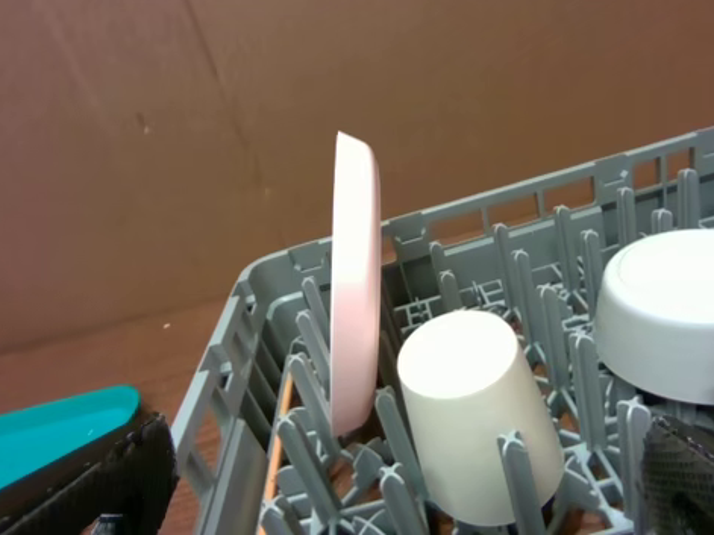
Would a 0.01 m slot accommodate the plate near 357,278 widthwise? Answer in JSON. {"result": false}
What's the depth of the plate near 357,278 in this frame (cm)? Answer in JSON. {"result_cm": 22.7}
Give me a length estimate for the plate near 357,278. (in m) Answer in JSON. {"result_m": 0.149}
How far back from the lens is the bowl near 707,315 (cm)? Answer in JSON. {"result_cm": 23.6}
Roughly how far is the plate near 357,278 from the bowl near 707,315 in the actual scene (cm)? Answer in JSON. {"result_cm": 17.0}
